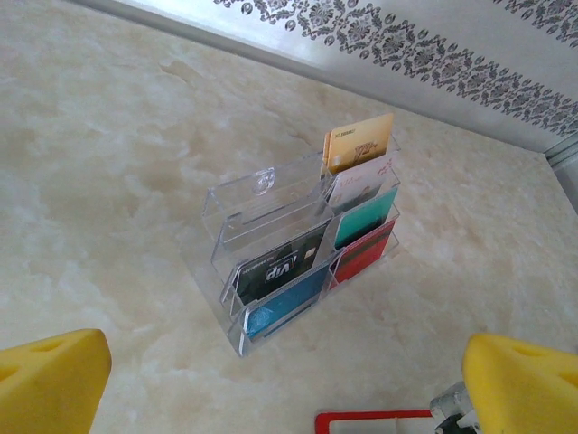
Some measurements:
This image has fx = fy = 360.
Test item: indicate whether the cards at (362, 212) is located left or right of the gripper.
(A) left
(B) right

(B)

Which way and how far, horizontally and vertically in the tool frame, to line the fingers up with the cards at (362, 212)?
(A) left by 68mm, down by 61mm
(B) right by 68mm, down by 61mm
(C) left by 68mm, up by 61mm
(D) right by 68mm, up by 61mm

(B)

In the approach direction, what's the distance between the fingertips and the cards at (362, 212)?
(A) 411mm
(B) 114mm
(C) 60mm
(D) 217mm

(D)

